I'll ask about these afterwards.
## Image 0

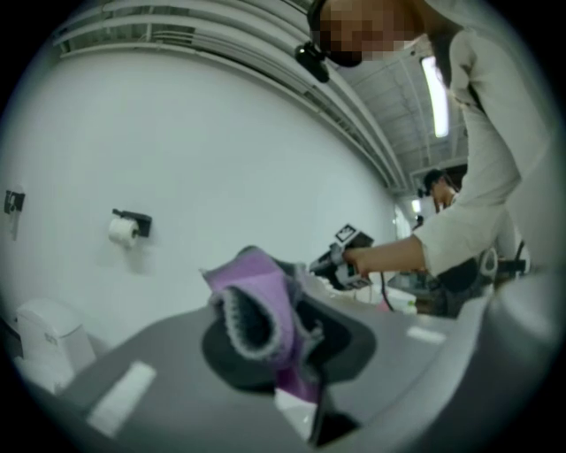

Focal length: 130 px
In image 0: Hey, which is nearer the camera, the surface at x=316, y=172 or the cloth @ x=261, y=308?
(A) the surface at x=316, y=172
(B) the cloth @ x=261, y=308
B
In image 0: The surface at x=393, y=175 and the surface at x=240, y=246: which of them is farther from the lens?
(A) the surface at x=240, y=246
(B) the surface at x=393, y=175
B
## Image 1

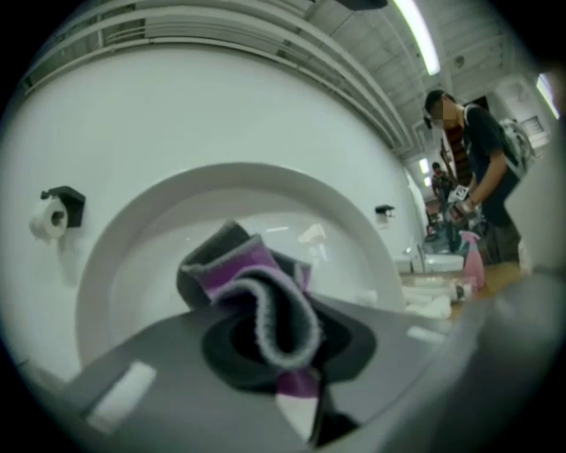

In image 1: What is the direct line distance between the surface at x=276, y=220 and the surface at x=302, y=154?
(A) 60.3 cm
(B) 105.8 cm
A
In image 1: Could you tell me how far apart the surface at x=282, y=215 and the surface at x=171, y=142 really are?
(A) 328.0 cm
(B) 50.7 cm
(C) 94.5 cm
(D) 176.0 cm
B
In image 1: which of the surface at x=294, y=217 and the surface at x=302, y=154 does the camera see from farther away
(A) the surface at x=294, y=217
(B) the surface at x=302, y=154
B
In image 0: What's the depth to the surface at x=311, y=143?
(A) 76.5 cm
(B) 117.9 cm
B
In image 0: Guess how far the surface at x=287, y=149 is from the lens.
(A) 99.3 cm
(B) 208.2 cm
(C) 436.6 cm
A
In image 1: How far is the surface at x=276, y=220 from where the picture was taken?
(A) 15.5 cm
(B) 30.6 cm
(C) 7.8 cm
A
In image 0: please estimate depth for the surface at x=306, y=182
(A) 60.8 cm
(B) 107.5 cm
B
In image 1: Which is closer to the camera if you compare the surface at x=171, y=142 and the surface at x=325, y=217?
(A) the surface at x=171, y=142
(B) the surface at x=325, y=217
B
